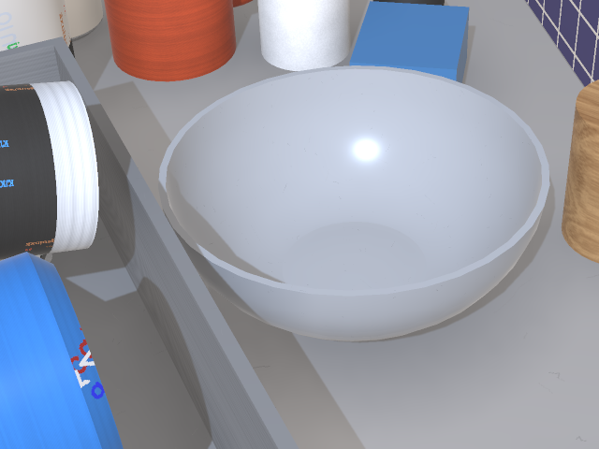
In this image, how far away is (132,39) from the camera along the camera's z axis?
64.4 cm

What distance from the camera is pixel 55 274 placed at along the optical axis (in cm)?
35.2

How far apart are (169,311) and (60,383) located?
0.418 feet

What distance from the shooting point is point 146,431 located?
452mm

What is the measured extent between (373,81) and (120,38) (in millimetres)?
169

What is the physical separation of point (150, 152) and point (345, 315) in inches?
7.97

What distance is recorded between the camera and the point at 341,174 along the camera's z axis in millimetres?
556

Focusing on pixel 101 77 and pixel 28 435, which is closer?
pixel 28 435

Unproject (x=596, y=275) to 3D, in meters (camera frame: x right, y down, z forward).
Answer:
(0.127, 0.022, 0.515)

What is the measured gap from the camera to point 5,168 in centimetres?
41.2

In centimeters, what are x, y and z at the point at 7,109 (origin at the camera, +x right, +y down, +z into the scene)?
(-10.2, -4.0, 42.0)

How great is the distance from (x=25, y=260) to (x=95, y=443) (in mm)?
59

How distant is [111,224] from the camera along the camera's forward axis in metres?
0.530

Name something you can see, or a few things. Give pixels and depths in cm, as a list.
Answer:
- bowl [354,198]: 55.3 cm

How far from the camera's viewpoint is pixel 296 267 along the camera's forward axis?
522 millimetres

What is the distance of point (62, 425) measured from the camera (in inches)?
12.96

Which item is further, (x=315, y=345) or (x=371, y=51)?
(x=371, y=51)

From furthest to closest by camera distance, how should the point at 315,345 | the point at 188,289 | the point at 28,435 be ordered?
1. the point at 315,345
2. the point at 188,289
3. the point at 28,435
